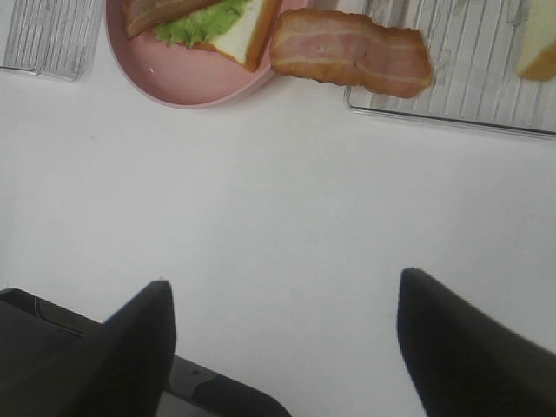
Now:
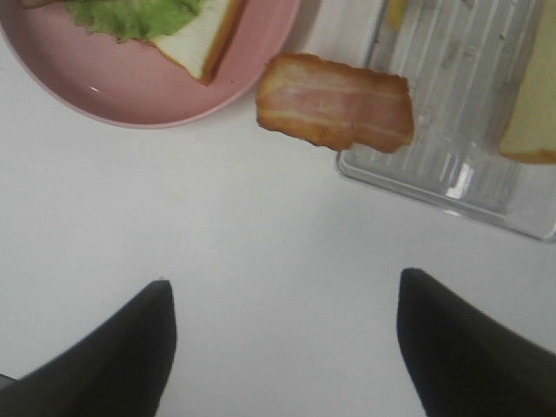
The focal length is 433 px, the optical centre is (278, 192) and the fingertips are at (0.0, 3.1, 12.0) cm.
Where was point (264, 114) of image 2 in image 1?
[277, 63]
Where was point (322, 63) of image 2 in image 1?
[318, 13]
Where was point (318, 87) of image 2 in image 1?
[317, 33]
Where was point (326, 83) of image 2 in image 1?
[324, 29]
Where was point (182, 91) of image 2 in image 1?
[235, 79]
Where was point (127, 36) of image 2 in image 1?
[192, 41]
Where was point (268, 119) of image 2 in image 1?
[281, 66]
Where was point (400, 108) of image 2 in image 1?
[415, 56]
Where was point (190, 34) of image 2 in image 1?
[236, 31]
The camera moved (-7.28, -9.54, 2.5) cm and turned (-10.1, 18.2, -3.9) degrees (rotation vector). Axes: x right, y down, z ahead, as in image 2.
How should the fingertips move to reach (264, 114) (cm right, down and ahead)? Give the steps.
In image 1: (277, 63)
Lens distortion: small
Without the rotation = (277, 63) rotated by (10.1, -18.2, 3.9) degrees = (142, -41)
Disparity in y = -41 − 114 = -155 px
Pixels from centre = -41 − 192 = -233 px
Depth = (focal length × move down − pixels from centre × move ahead) / disparity = (433 × (-9.54) − (-233) × 2.5) / (-155) = (-4130.82 − (-582.5)) / (-155) = -3548.32 / (-155) = 22.9 cm
Right of the camera = (x − centre x) × depth / focal length = (264 − 278) × 22.9 / 433 = -0.7 cm
Down from the camera = (y − centre y) × depth / focal length = (114 − 192) × 22.9 / 433 = -4.1 cm
From the fingertips = (right, down, depth) − fingertips = (-0.7, -4.1, 22.9) − (0.0, 3.1, 12.0) = (-0.7, -7.2, 10.9) cm
Would closing now pinch that exact spot? no
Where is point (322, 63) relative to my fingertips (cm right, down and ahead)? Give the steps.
In image 1: (318, 13)
Lens distortion: small
Without the rotation = (318, 13) rotated by (10.1, -18.2, 3.9) degrees = (192, -91)
Disparity in y = -91 − 63 = -154 px
Pixels from centre = -91 − 192 = -283 px
Depth = (focal length × move down − pixels from centre × move ahead) / disparity = (433 × (-9.54) − (-283) × 2.5) / (-154) = (-4130.82 − (-707.5)) / (-154) = -3423.32 / (-154) = 22.2 cm
Right of the camera = (x − centre x) × depth / focal length = (322 − 278) × 22.2 / 433 = 2.3 cm
Down from the camera = (y − centre y) × depth / focal length = (63 − 192) × 22.2 / 433 = -6.6 cm
From the fingertips = (right, down, depth) − fingertips = (2.3, -6.6, 22.2) − (0.0, 3.1, 12.0) = (2.3, -9.7, 10.2) cm
Would closing now pinch that exact spot? no
